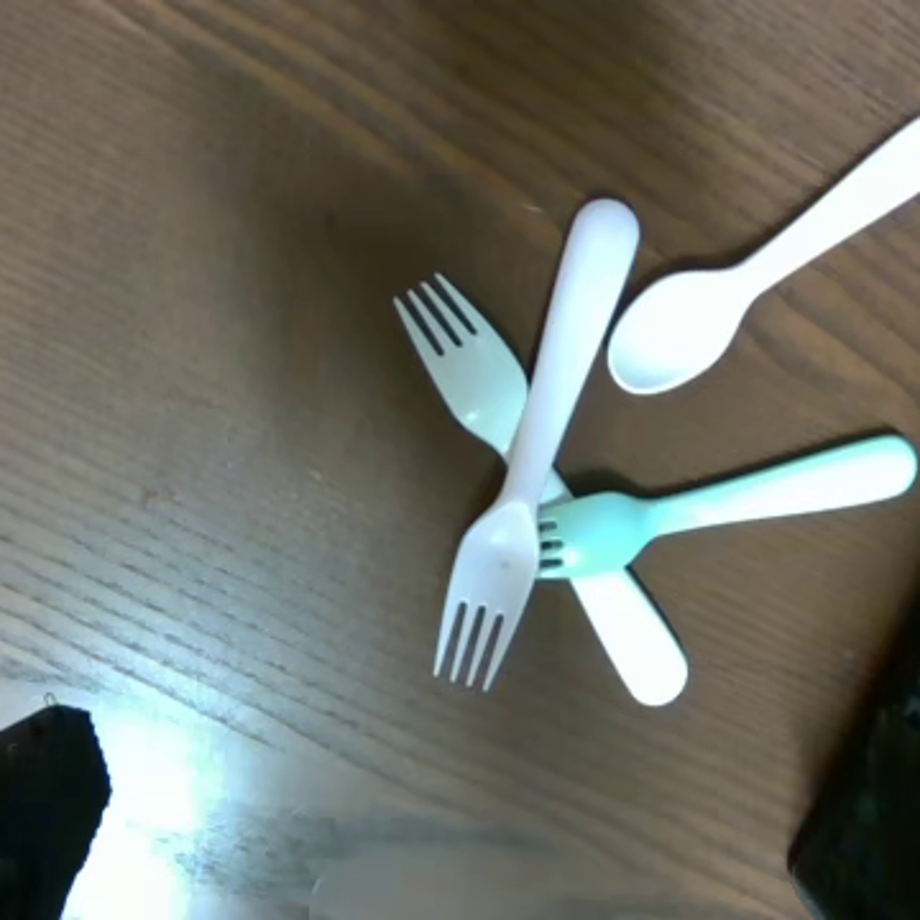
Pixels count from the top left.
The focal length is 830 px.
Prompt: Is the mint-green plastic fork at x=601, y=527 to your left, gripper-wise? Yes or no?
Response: no

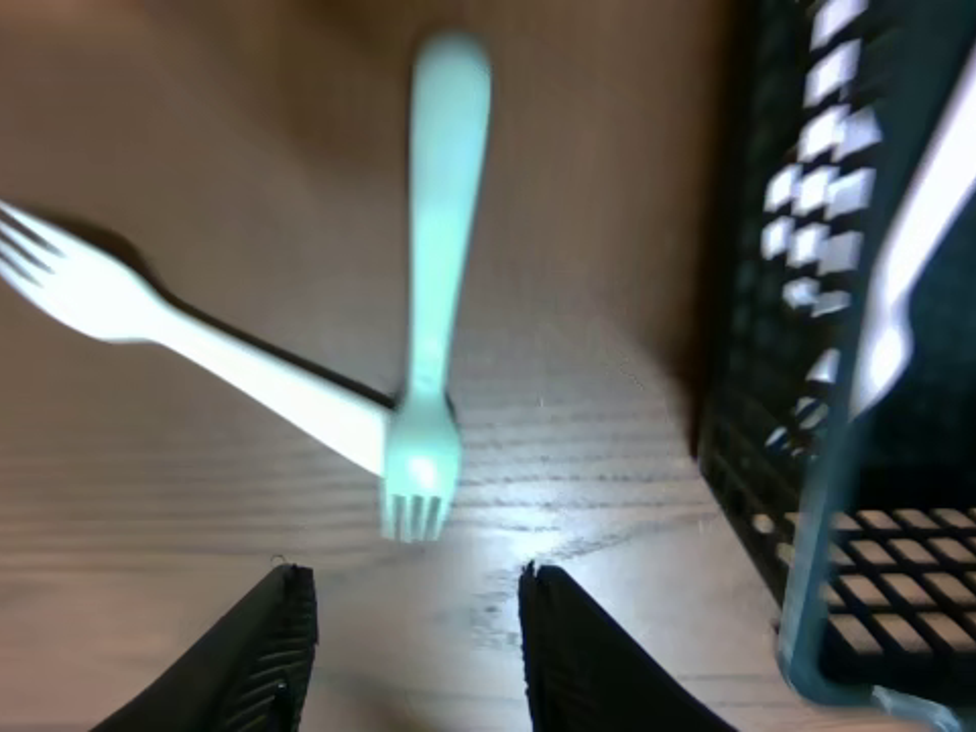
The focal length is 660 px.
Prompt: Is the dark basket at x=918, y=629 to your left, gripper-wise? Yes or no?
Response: no

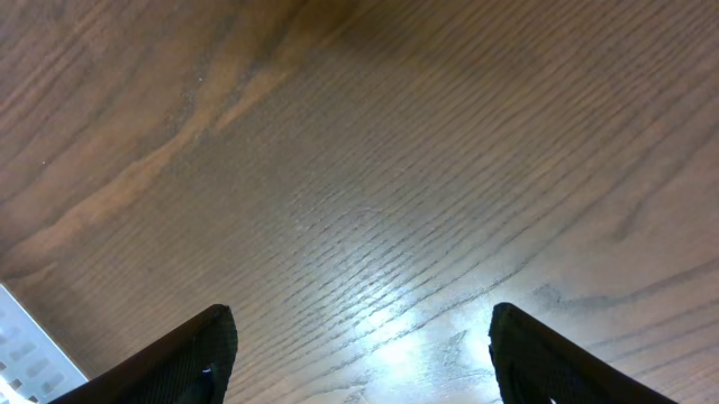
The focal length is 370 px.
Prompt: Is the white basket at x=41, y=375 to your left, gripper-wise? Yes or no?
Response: yes

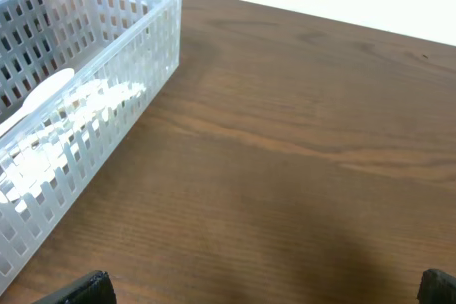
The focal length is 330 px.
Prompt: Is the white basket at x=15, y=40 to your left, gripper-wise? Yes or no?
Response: yes

